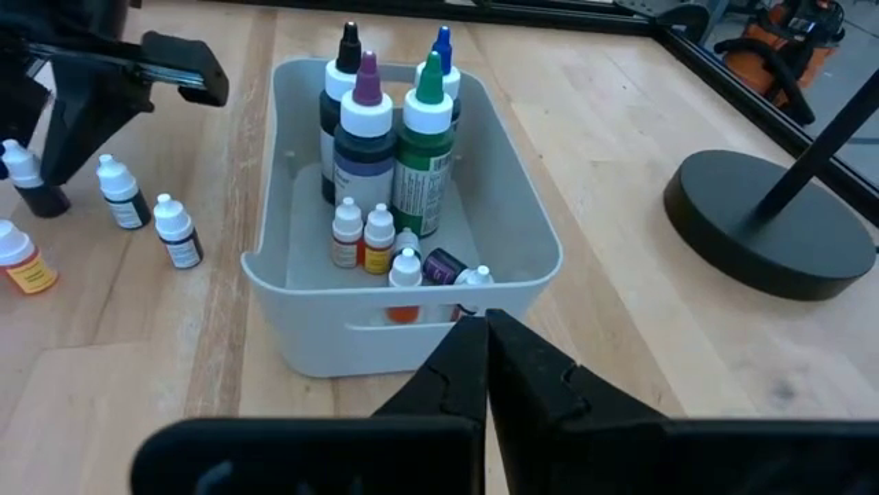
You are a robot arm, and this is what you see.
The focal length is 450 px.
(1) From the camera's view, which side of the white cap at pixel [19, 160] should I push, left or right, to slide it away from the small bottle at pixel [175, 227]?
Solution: Right.
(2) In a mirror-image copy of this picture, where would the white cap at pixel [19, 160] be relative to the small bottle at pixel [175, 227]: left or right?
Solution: Right.
